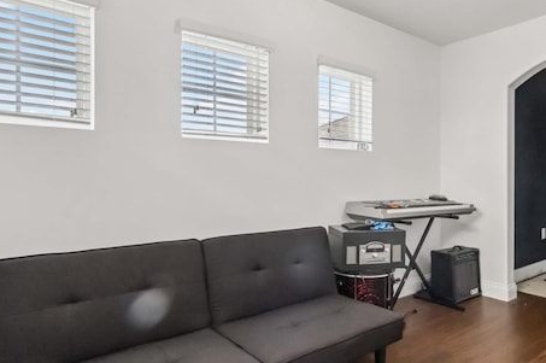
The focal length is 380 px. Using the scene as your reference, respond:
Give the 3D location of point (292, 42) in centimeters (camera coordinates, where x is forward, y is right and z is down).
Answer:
(296, 16, -106)

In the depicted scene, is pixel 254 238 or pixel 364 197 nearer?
pixel 254 238

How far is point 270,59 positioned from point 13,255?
1.99 m

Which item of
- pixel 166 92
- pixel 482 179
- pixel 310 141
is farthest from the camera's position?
pixel 482 179

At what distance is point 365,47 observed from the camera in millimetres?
3475

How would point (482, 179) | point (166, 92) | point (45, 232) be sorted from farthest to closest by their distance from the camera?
point (482, 179), point (166, 92), point (45, 232)

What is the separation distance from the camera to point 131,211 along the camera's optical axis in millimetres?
2276

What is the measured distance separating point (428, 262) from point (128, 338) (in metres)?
3.17

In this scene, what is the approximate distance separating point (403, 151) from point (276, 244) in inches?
78.1

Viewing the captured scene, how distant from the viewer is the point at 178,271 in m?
2.10

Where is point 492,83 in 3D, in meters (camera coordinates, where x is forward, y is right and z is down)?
(3.71, 2.20, -0.98)

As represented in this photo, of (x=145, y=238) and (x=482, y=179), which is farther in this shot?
(x=482, y=179)

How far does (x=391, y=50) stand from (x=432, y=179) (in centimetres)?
144

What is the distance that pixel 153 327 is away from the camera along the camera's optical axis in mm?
1939

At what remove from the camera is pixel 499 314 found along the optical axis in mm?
3191

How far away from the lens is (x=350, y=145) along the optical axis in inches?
132

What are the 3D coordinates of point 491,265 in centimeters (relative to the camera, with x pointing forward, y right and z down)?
(368, 221, 85)

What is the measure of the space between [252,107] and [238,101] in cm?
12

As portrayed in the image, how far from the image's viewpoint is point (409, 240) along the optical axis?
12.4 feet

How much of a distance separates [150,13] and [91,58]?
448mm

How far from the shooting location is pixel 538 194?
14.2ft

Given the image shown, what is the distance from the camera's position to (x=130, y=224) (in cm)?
227

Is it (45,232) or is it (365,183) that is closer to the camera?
(45,232)
